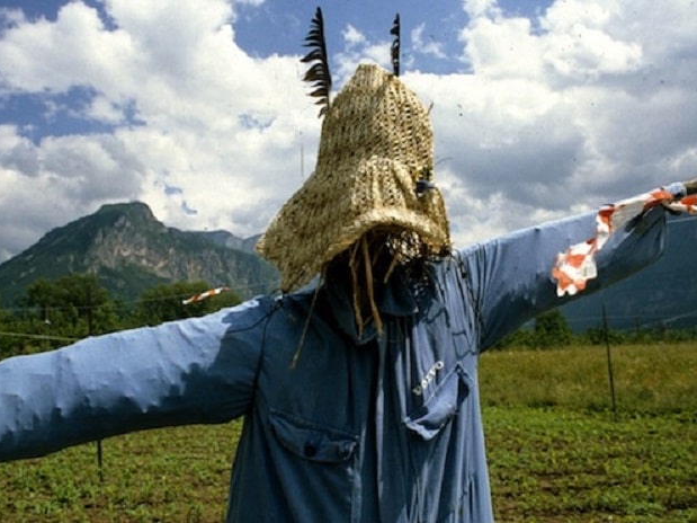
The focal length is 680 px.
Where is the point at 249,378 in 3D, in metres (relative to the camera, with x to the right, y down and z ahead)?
(-0.21, 0.25, 1.45)

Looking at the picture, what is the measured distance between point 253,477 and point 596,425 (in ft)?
32.1

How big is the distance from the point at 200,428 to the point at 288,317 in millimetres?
10973

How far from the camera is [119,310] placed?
4433 cm

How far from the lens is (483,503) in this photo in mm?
1611

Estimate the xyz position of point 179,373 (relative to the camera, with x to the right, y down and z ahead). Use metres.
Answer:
(-0.35, 0.23, 1.38)

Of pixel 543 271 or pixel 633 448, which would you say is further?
pixel 633 448

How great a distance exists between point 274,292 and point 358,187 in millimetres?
350

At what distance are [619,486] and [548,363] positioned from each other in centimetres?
1016

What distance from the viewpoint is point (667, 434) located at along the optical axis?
9.18m

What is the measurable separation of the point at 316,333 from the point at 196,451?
842 centimetres

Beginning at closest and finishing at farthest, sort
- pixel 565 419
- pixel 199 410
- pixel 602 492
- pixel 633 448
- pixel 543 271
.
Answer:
pixel 199 410
pixel 543 271
pixel 602 492
pixel 633 448
pixel 565 419

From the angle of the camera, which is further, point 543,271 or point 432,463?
point 543,271

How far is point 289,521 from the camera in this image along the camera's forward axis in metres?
1.42

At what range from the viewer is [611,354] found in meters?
17.6

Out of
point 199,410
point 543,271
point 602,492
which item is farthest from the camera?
point 602,492

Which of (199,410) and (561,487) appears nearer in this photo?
(199,410)

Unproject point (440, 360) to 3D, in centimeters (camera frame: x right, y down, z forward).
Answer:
(21, 23, 157)

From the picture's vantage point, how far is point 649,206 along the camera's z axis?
199cm

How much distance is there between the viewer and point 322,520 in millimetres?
1398

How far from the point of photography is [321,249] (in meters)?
1.42

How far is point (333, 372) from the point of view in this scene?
4.78 feet

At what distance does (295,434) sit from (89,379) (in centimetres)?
43
